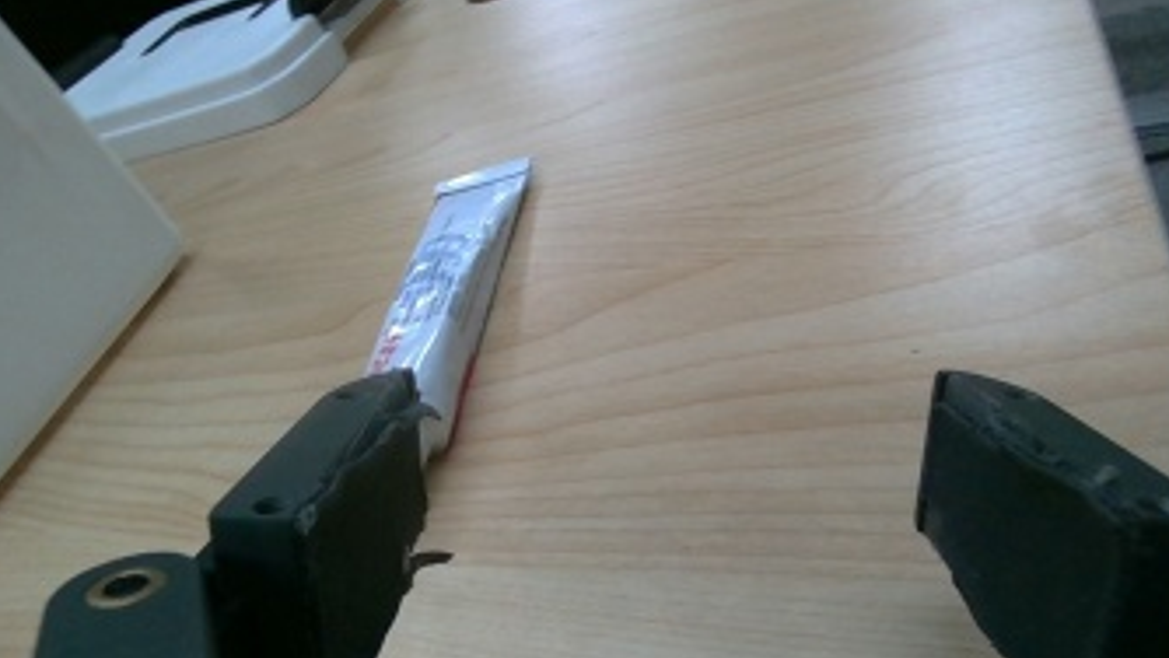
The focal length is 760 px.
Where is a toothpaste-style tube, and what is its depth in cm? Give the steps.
Pixel: (456, 302)
Endpoints: (404, 284), (488, 310)
Span in the image = sqrt((488 - 404)^2 + (310 - 284)^2) = 88 px
Physical span ≈ 2.3 cm
Distance from the camera = focal length * physical span / span in the image = 760 * 2.3 / 88 = 19.9 cm
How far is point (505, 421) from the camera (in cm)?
17.4
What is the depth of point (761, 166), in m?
0.208
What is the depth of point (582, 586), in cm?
13.7
